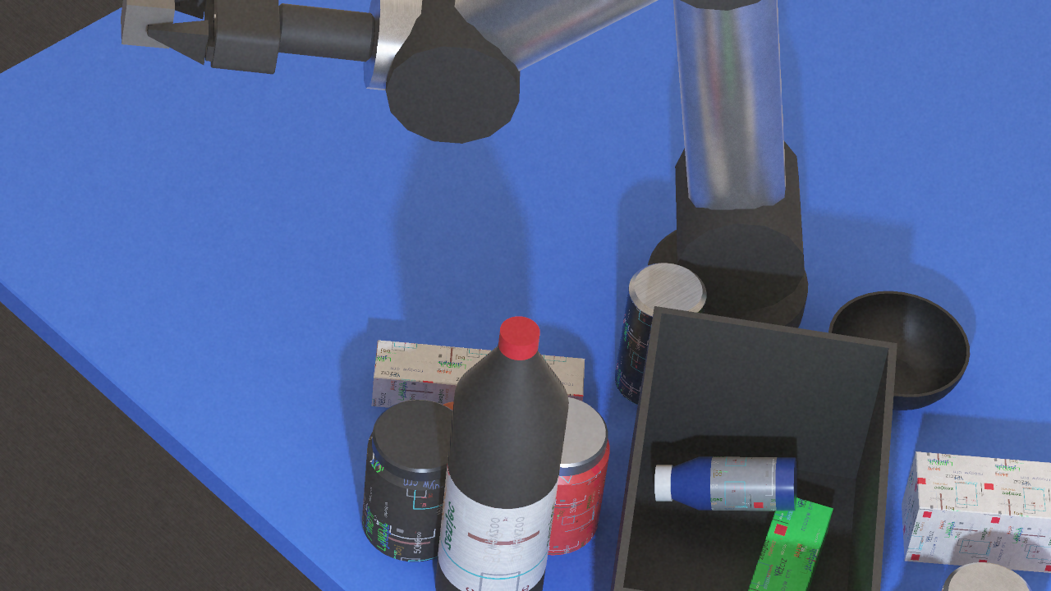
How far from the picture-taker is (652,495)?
266.0 centimetres

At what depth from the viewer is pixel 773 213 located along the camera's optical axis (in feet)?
8.807

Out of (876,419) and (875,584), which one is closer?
(875,584)

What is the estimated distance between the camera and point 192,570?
3.677 metres

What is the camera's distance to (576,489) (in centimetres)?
254.6

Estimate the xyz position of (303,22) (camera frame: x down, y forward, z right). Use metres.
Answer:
(-0.224, 2.587, -0.182)

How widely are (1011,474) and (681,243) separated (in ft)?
1.125

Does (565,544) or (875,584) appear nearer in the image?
(875,584)

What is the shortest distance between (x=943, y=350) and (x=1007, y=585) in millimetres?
341

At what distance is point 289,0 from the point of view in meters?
3.049

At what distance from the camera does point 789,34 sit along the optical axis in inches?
121.10

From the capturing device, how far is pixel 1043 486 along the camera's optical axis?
102.87 inches

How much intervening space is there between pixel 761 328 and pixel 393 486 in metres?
0.327

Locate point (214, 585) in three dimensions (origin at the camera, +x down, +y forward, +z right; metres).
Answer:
(0.337, 3.664, -0.360)

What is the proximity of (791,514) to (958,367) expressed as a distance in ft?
0.796

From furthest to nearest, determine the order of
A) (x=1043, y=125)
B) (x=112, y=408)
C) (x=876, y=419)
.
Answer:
(x=112, y=408)
(x=1043, y=125)
(x=876, y=419)

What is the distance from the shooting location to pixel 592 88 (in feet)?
9.844

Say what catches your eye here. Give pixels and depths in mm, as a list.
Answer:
- bowl [918, 339]: 2792 mm
- jar [406, 479]: 2519 mm
